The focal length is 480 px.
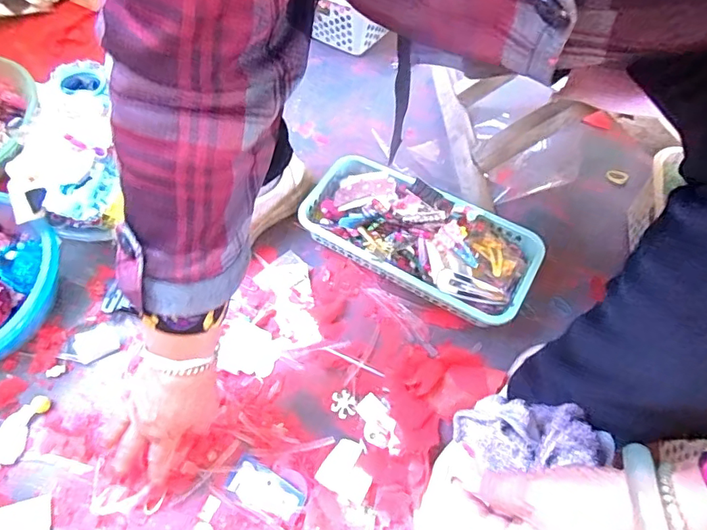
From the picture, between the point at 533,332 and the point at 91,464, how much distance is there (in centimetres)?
49.4

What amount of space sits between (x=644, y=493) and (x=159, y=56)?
338 millimetres

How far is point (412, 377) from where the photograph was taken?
51.5 centimetres

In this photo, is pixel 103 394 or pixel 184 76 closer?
pixel 184 76

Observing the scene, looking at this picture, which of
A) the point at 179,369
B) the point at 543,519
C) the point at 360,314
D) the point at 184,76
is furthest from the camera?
the point at 360,314

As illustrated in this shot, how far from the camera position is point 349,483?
46.5cm

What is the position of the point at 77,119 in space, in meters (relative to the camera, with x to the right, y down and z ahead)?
(-0.321, -0.169, 0.537)

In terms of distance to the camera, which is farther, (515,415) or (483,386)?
(483,386)

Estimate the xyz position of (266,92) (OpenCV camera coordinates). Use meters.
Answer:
(-0.052, -0.103, 0.287)

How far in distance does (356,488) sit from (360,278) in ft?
0.77

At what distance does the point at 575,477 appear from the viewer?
28.8 cm

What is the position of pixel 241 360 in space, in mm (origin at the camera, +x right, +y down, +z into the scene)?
(-125, 107, 530)

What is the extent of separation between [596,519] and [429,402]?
23.8cm

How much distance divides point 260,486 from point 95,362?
0.786 ft

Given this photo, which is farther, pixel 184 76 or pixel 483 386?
pixel 483 386

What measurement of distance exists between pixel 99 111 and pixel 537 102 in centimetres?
58.5

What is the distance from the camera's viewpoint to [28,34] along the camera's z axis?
803 millimetres

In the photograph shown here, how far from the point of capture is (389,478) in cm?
47.3

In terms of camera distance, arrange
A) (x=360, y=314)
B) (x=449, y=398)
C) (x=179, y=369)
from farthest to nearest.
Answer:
(x=360, y=314), (x=449, y=398), (x=179, y=369)

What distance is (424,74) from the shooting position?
76.3cm

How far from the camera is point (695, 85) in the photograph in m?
0.27

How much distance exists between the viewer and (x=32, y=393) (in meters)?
0.51

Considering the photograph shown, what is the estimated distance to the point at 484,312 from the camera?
1.736ft
